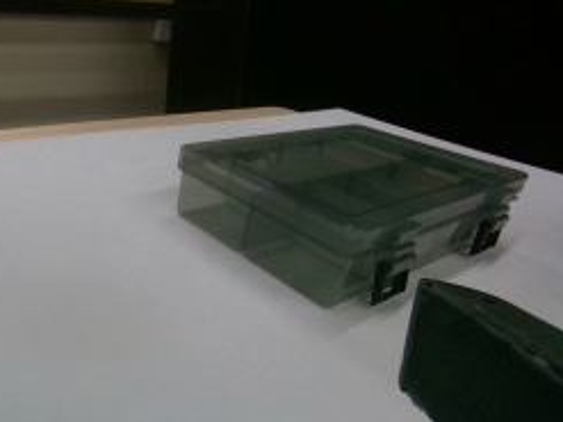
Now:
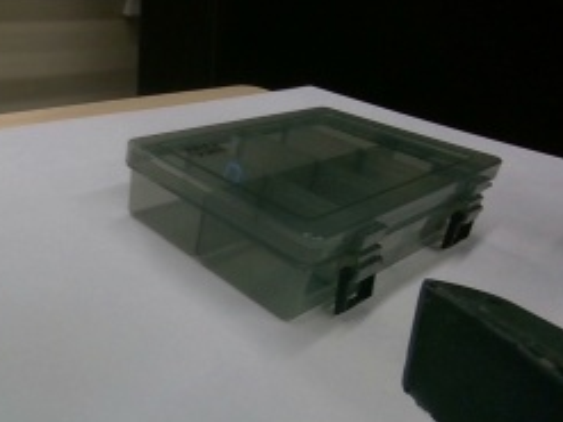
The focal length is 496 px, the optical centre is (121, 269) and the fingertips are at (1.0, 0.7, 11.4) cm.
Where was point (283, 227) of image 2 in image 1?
[327, 221]
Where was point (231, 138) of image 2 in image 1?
[273, 147]
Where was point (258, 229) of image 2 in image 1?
[303, 223]
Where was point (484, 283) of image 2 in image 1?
[500, 288]
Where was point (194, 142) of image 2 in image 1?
[241, 149]
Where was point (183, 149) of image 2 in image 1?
[231, 155]
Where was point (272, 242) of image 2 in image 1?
[315, 235]
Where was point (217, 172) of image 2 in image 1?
[265, 174]
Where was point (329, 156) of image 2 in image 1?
[363, 166]
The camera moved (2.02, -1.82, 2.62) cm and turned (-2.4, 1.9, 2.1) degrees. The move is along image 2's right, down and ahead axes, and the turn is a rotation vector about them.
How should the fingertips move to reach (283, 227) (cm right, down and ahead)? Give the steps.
In image 1: (327, 221)
Lens distortion: small
Corrected for the turn = (327, 221) rotated by (2.4, -1.9, -2.1) degrees = (307, 194)
Shift in y = 194 − 227 = -33 px
Pixels from centre = 194 − 269 = -75 px
Depth = (focal length × move down − pixels from centre × move ahead) ÷ shift = (496 × (-1.82) − (-75) × 2.62) ÷ (-33) = (-902.72 − (-196.5)) ÷ (-33) = -706.22 ÷ (-33) = 21.4 cm
Right of the camera = (x − centre x) × depth ÷ focal length = (283 − 121) × 21.4 ÷ 496 = 7.0 cm
Down from the camera = (y − centre y) × depth ÷ focal length = (227 − 269) × 21.4 ÷ 496 = -1.8 cm
From the fingertips = (right, down, depth) − fingertips = (7.0, -1.8, 21.4) − (1.0, 0.7, 11.4) = (6.0, -2.5, 10.0) cm
Between the fingers? no
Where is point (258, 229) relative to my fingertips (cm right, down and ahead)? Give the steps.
In image 1: (303, 223)
Lens distortion: small
Corrected for the turn = (303, 223) rotated by (2.4, -1.9, -2.1) degrees = (283, 196)
Shift in y = 196 − 229 = -33 px
Pixels from centre = 196 − 269 = -73 px
Depth = (focal length × move down − pixels from centre × move ahead) ÷ shift = (496 × (-1.82) − (-73) × 2.62) ÷ (-33) = (-902.72 − (-191.26)) ÷ (-33) = -711.46 ÷ (-33) = 21.6 cm
Right of the camera = (x − centre x) × depth ÷ focal length = (258 − 121) × 21.6 ÷ 496 = 6.0 cm
Down from the camera = (y − centre y) × depth ÷ focal length = (229 − 269) × 21.6 ÷ 496 = -1.7 cm
From the fingertips = (right, down, depth) − fingertips = (6.0, -1.7, 21.6) − (1.0, 0.7, 11.4) = (5.0, -2.4, 10.2) cm
Between the fingers? no
